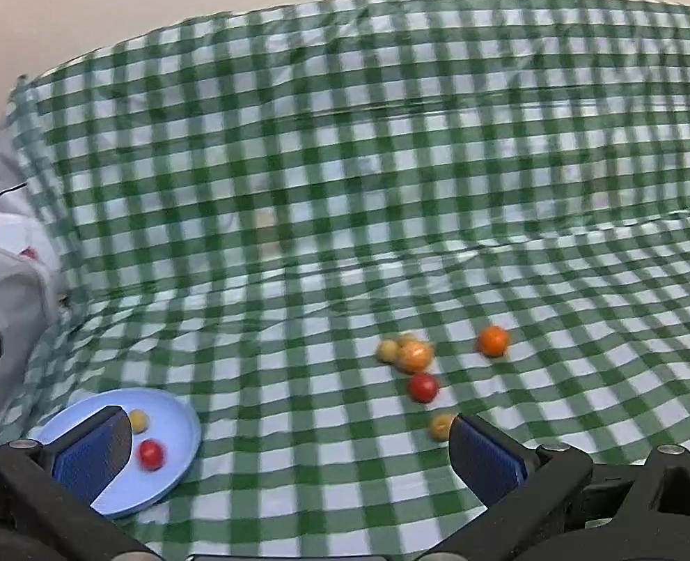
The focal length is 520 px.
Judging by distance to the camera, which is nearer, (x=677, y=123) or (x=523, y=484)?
(x=523, y=484)

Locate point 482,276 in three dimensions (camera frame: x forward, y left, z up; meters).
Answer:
(0.752, -0.202, 0.007)

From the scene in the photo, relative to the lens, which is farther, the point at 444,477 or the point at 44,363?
the point at 44,363

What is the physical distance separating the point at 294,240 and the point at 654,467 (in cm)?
78.3

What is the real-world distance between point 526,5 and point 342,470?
0.797 meters

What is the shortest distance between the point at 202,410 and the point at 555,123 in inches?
28.32

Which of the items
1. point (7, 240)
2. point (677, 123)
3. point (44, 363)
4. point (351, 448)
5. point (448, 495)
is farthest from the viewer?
point (677, 123)

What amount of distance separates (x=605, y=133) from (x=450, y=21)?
13.24 inches

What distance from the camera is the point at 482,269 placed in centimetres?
76.6

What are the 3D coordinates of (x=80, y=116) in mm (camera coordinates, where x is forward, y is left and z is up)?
(753, 430, 275)

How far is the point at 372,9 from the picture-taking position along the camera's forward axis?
77.0 cm

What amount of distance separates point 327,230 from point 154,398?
0.409 m

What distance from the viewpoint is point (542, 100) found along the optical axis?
0.814m

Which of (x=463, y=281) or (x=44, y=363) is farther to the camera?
(x=463, y=281)

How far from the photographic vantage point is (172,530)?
15.75 inches

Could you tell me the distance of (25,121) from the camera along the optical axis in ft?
2.394

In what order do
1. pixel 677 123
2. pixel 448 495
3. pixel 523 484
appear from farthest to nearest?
pixel 677 123, pixel 448 495, pixel 523 484

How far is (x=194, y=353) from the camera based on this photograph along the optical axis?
65.4cm

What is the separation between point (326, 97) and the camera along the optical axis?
31.08 inches

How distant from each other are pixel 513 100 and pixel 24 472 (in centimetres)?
88.1

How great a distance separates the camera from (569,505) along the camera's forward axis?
78 mm

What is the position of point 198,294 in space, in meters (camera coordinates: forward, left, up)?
(0.782, 0.226, -0.021)

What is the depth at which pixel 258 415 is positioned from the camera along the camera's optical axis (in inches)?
21.63
